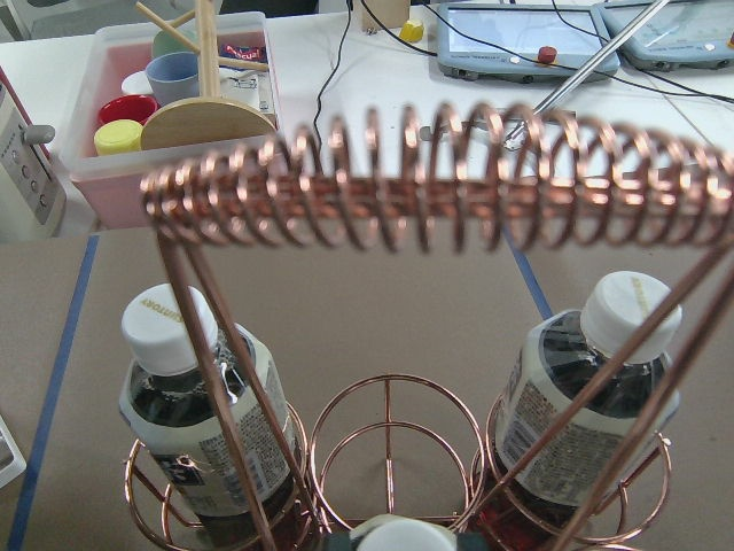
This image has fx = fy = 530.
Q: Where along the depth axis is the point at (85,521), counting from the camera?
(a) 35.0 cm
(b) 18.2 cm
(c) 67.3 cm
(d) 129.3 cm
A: (a) 35.0 cm
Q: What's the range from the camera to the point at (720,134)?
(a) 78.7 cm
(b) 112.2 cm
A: (a) 78.7 cm
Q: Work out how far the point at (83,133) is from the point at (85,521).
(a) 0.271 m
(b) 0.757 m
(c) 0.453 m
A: (c) 0.453 m
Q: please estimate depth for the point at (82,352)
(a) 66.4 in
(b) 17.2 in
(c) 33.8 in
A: (b) 17.2 in
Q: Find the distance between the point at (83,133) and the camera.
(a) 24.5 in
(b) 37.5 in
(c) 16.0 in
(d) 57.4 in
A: (a) 24.5 in
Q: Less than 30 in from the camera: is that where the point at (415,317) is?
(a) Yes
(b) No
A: (a) Yes
